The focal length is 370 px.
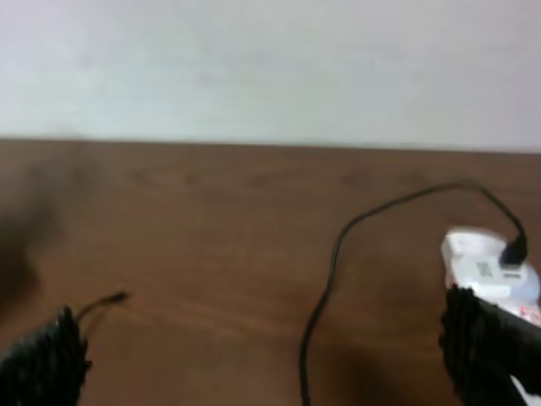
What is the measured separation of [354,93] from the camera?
55.4 centimetres

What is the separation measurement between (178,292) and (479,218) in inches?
14.97

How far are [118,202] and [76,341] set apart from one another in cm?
47.5

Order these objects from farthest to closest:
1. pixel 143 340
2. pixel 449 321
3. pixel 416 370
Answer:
1. pixel 143 340
2. pixel 416 370
3. pixel 449 321

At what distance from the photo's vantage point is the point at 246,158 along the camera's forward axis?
1.949ft

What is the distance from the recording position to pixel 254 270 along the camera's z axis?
0.425 m

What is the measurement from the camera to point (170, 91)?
59.5 centimetres

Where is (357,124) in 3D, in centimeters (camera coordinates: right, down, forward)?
(13.7, -12.4, 58.6)

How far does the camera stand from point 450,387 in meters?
0.323

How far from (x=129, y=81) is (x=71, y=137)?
18.6 cm

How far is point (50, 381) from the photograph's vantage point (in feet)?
0.251

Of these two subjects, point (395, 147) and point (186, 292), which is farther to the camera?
point (395, 147)

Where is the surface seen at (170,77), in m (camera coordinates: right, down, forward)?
(-0.161, -0.202, 0.578)

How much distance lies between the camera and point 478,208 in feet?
1.595

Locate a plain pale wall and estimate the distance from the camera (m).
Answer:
(255,68), 0.550 m

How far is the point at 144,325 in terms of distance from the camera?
0.376 metres

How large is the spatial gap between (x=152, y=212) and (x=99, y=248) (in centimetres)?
8.5

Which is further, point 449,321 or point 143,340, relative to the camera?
point 143,340
